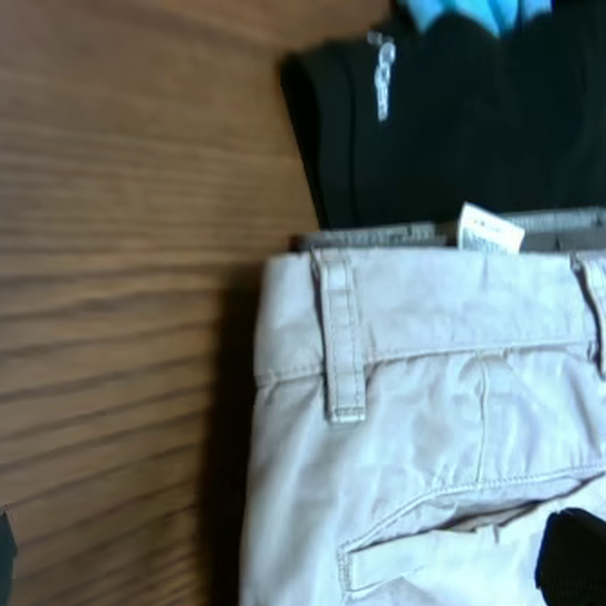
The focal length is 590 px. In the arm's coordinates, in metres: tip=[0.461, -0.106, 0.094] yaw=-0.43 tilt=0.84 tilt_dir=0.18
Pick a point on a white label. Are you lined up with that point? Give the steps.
White label: pixel (487, 234)
Spot straight below the gripper: (30, 442)
Error right in the image ≈ 0.166 m
Error up in the image ≈ 0.075 m
Image right, in the arm's axes = (cos(yaw), sin(yaw)) = (cos(-0.43), sin(-0.43)) = (0.909, -0.417)
Image up, in the arm's axes = (-sin(yaw), cos(yaw)) = (0.417, 0.909)
Move = error right * image right + error up * image up = 0.166 * (0.909, -0.417) + 0.075 * (0.417, 0.909) = (0.182, -0.001) m
Goal = tip + move = (0.461, -0.106) + (0.182, -0.001) = (0.643, -0.107) m
Distance to move = sqrt(0.182^2 + (-0.001)^2) = 0.182 m
Lined up (within 0.02 m)? 0.182 >= 0.02, so no
